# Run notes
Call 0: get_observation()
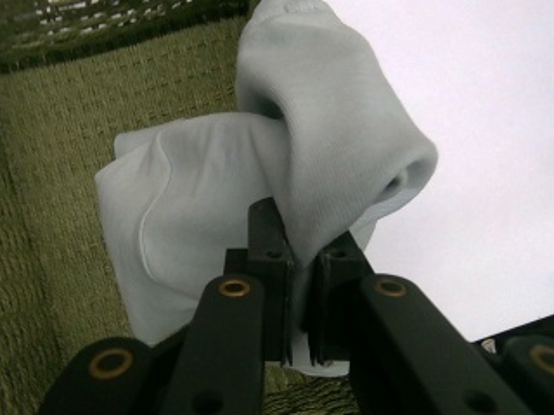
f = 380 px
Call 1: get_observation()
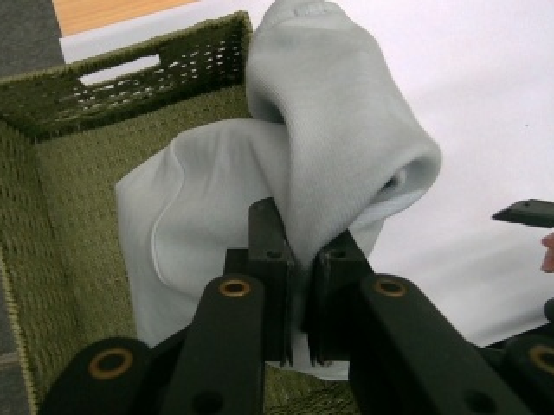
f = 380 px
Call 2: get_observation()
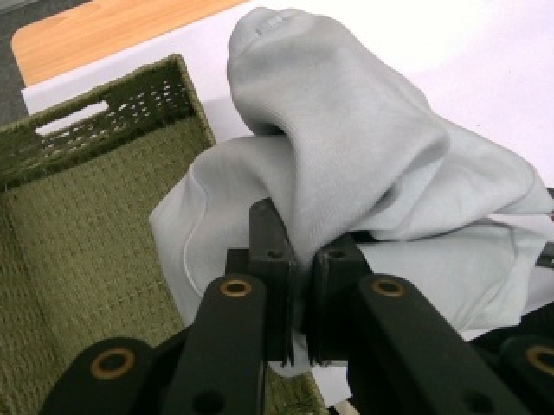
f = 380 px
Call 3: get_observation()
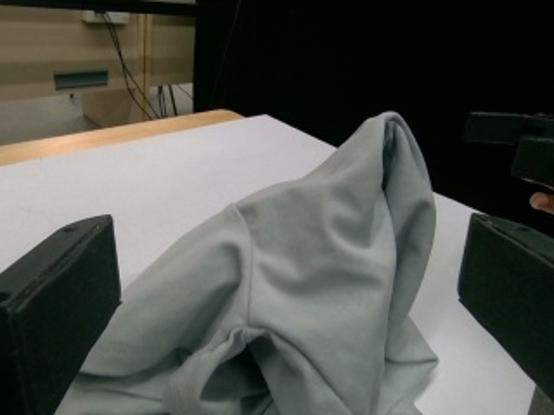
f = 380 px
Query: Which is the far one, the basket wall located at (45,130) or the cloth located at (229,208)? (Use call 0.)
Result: the basket wall
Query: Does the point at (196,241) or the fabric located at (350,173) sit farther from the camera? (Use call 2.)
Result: the point at (196,241)
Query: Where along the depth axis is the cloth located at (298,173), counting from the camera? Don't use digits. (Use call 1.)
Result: ten centimetres
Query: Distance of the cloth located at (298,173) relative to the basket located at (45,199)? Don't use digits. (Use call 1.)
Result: thirty-nine centimetres
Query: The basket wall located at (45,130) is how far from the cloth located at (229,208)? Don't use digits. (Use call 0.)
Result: twenty-seven centimetres
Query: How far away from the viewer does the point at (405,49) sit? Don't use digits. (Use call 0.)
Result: thirty-nine centimetres
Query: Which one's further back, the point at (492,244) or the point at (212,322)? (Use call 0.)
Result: the point at (492,244)
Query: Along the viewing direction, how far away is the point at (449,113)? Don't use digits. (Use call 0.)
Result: forty centimetres
